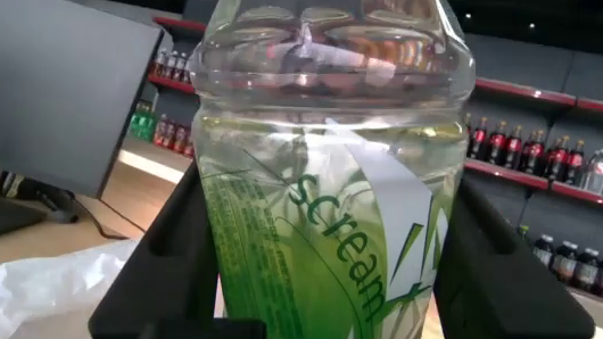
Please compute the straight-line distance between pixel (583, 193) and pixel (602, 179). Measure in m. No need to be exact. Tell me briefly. About 0.1 m, straight-line.
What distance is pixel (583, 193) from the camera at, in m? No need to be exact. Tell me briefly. 1.5 m or so.
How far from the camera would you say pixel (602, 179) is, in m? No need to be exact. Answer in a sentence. Pixel (602, 179) sits about 1.5 m away.
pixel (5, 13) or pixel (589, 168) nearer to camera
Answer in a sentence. Pixel (5, 13) is nearer.
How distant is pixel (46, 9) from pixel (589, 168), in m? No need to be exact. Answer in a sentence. It comes to 1.9 m.
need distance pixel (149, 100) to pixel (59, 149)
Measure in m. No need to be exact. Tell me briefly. Close to 1.8 m.
